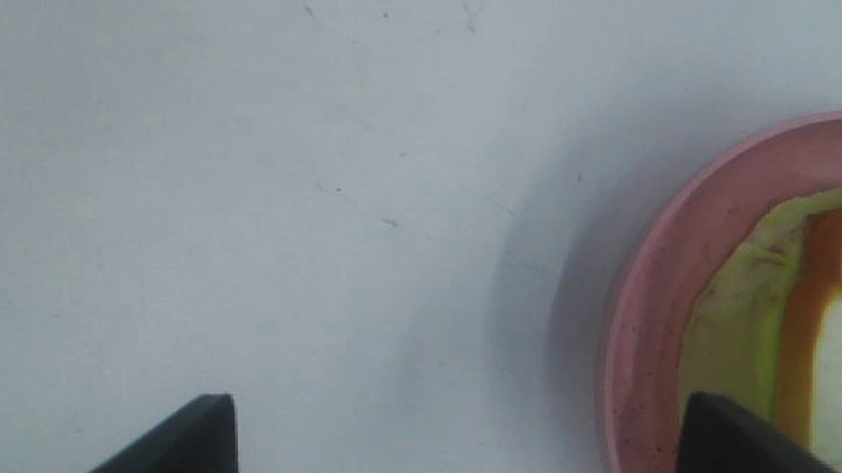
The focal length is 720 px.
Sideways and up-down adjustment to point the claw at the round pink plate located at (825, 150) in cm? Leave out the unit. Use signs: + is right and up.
(14.1, 1.3)

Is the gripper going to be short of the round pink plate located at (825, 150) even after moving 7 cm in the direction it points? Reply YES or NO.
YES

